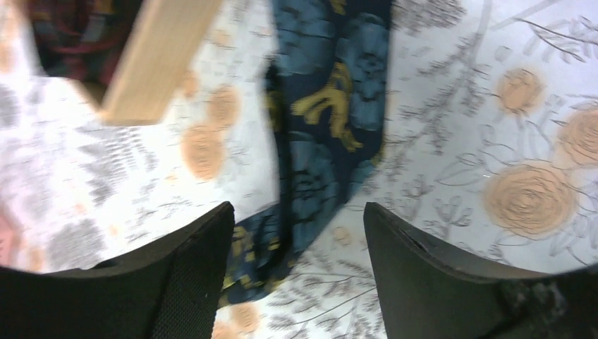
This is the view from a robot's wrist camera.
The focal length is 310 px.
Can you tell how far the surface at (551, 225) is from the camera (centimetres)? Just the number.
16

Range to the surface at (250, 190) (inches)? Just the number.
9

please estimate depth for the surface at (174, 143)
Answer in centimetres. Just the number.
26

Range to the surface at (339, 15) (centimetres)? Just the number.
15

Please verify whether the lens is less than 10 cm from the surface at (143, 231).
No.

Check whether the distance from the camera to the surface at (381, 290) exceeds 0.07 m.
Yes.

